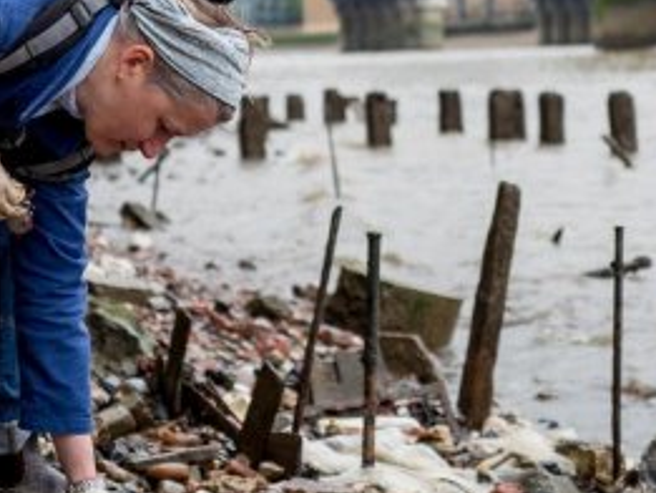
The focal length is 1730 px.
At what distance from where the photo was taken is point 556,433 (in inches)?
248

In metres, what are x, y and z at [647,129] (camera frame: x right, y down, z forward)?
(4.72, -1.73, 25.52)

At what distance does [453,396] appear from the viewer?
6.73 m

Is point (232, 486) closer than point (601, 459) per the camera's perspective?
Yes

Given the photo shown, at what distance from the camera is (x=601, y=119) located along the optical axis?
28437 mm

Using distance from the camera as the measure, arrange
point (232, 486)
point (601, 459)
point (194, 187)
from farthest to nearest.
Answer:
point (194, 187) → point (601, 459) → point (232, 486)

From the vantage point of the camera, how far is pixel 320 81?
2067 inches

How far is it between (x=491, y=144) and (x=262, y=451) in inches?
682

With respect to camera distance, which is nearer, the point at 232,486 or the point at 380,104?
the point at 232,486

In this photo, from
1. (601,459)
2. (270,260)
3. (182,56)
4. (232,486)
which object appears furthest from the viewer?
(270,260)

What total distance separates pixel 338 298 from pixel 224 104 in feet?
16.5

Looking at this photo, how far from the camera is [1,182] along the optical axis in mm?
3212

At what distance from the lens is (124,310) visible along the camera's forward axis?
641 cm

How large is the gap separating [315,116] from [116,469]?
2814 cm

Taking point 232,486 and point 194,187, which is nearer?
point 232,486

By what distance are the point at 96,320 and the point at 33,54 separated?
2.89 m

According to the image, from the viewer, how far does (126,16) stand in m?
3.19

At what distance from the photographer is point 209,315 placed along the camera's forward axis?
7858mm

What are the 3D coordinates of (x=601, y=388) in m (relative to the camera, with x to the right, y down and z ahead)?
(1.15, 0.60, 7.30)

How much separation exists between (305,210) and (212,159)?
6535 millimetres

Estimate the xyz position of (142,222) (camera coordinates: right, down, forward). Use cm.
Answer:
(-146, -19, 1365)

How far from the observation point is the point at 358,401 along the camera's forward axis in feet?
19.8

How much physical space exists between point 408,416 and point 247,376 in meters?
0.87
